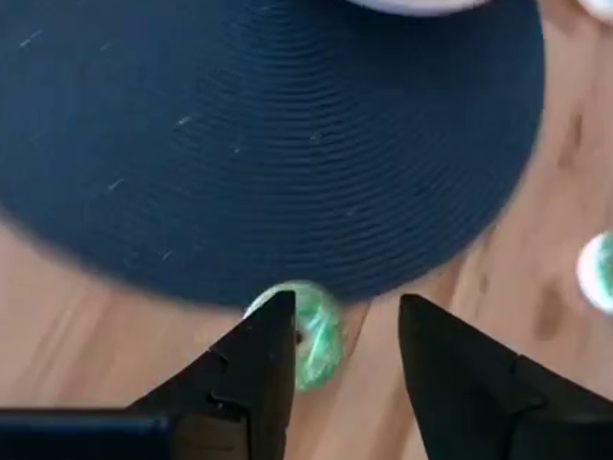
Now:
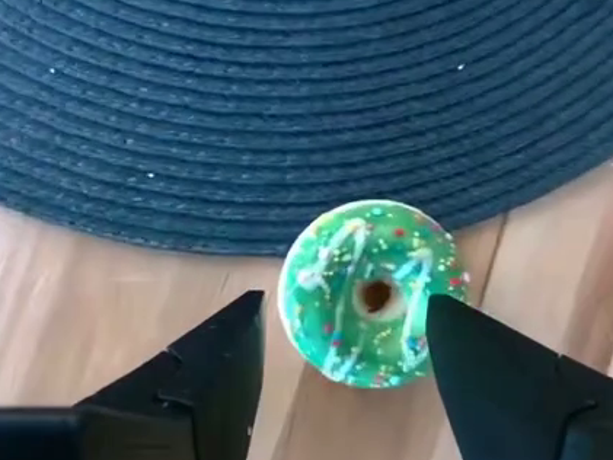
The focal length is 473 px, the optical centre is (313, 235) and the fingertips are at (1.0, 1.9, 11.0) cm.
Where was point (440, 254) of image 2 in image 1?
[333, 317]
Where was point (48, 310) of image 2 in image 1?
[86, 337]
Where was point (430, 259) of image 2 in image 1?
[327, 320]
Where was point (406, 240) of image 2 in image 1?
[315, 307]
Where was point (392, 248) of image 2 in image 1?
[307, 309]
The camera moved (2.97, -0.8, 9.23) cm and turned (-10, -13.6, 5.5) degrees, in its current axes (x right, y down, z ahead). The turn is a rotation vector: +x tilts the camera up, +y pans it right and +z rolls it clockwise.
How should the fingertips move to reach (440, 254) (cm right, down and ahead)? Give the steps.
Same point in image 1: (333, 317)
Lens distortion: small
Corrected for the turn = (333, 317) rotated by (10, 13.6, -5.5) degrees = (452, 227)
Parallax in y = 227 − 254 = -27 px
Pixels from centre = 227 − 235 = -8 px
Depth = (focal length × move down − pixels from centre × move ahead) ÷ parallax = (473 × (-0.8) − (-8) × 9.23) ÷ (-27) = (-378.4 − (-73.84)) ÷ (-27) = -304.56 ÷ (-27) = 11.3 cm
Right of the camera = (x − centre x) × depth ÷ focal length = (440 − 313) × 11.3 ÷ 473 = 3.0 cm
Down from the camera = (y − centre y) × depth ÷ focal length = (254 − 235) × 11.3 ÷ 473 = 0.5 cm
From the fingertips = (right, down, depth) − fingertips = (3.0, 0.5, 11.3) − (1.0, 1.9, 11.0) = (2.0, -1.4, 0.3) cm
If I closed now, would that point be between the fingertips? maybe
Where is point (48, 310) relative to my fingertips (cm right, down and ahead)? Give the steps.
Same point in image 1: (86, 337)
Lens distortion: small
Corrected for the turn = (86, 337) rotated by (10, 13.6, -5.5) degrees = (222, 262)
Parallax in x = 222 − 48 = 174 px
Pixels from centre = 222 − 313 = -91 px
Depth = (focal length × move right − pixels from centre × move ahead) ÷ parallax = (473 × 2.97 − (-91) × 9.23) ÷ 174 = (1404.81 − (-839.93)) ÷ 174 = 2244.74 ÷ 174 = 12.9 cm
Right of the camera = (x − centre x) × depth ÷ focal length = (48 − 313) × 12.9 ÷ 473 = -7.2 cm
Down from the camera = (y − centre y) × depth ÷ focal length = (310 − 235) × 12.9 ÷ 473 = 2.0 cm
From the fingertips = (right, down, depth) − fingertips = (-7.2, 2.0, 12.9) − (1.0, 1.9, 11.0) = (-8.2, 0.1, 1.9) cm
If I closed now, would that point be between the fingertips? no
